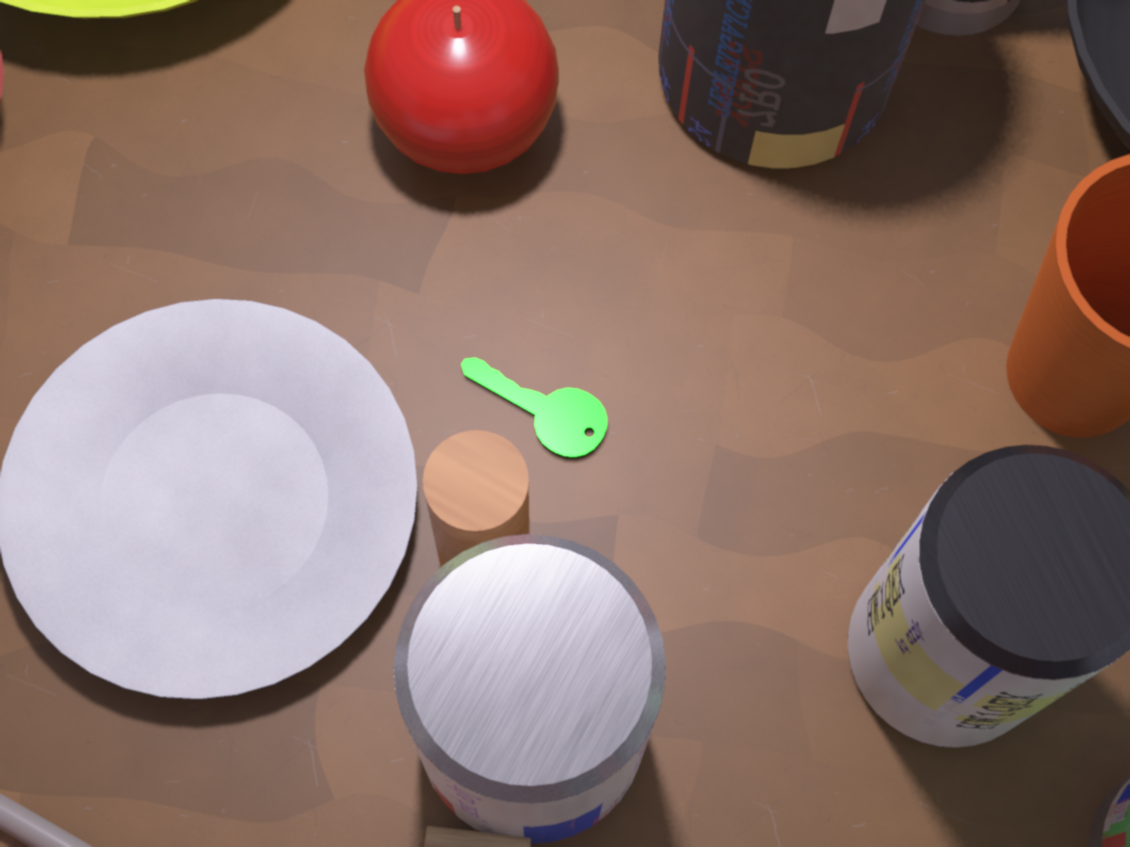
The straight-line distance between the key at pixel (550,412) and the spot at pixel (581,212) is 8.1 cm.
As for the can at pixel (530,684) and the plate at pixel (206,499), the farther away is the plate.
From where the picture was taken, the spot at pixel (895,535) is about 58.6 cm away.
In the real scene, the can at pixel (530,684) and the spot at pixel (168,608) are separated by 16.8 cm, point to point.
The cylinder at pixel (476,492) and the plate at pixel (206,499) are 13.0 cm apart.
